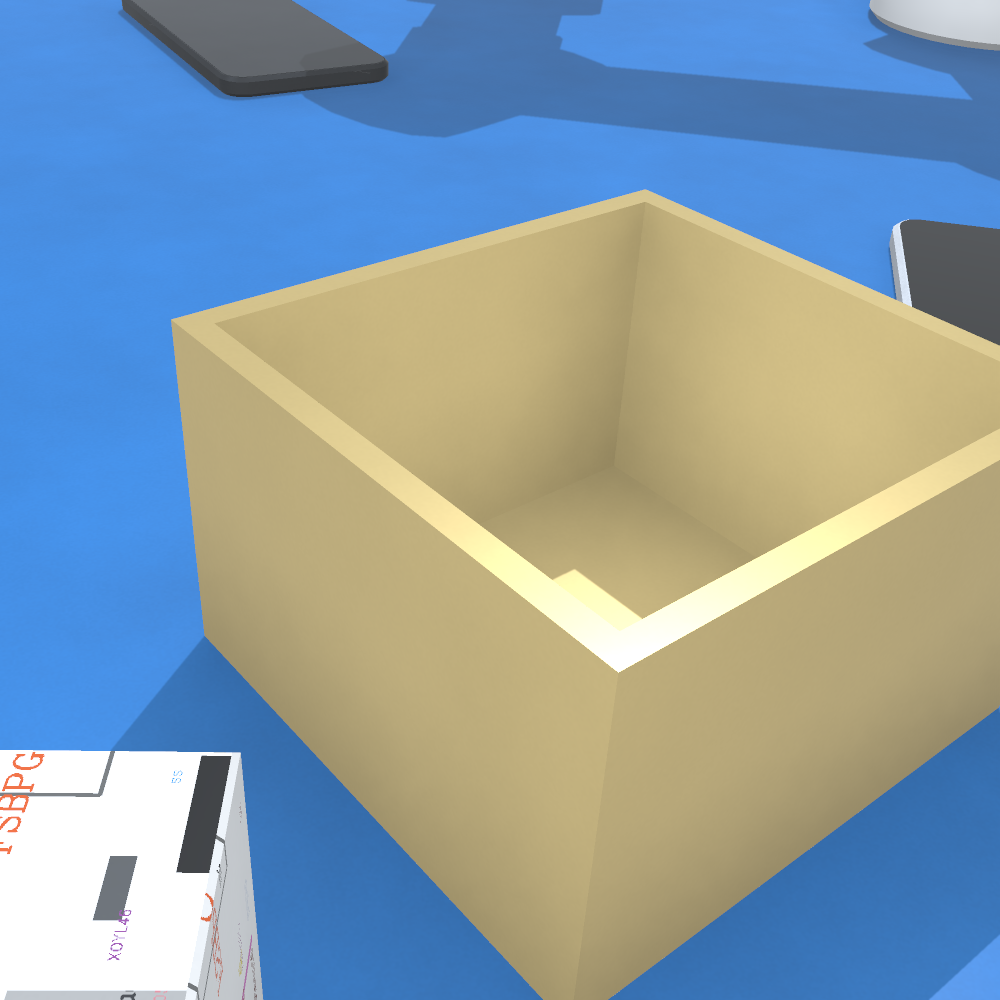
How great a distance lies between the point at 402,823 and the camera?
0.677ft

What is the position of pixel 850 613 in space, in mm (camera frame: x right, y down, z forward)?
(49, 16, 179)

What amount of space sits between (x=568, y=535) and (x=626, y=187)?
0.22 m

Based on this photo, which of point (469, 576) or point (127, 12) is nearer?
point (469, 576)

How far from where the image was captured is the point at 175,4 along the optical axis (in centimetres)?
61.5

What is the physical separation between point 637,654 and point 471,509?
132 millimetres

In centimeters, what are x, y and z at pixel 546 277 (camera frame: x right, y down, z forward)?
(0.9, -4.5, 25.8)

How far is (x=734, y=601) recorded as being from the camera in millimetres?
157

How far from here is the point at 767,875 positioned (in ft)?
0.68

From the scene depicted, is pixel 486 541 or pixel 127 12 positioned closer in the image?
pixel 486 541

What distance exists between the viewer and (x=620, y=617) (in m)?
0.26

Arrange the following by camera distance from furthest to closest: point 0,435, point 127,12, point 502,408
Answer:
point 127,12 → point 0,435 → point 502,408

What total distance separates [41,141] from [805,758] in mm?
394

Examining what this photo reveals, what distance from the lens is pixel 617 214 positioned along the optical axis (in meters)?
0.26

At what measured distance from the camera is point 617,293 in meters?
0.28

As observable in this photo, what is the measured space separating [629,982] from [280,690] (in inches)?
3.14

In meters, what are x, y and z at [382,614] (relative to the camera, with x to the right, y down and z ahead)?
(-0.017, 0.017, 0.187)

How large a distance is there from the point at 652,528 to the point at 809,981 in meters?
0.11

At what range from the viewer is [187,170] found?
0.46 m

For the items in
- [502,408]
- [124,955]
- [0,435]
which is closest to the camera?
[124,955]

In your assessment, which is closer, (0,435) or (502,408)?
(502,408)

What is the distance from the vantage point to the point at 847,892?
0.21 meters

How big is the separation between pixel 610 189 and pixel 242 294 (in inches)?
6.05
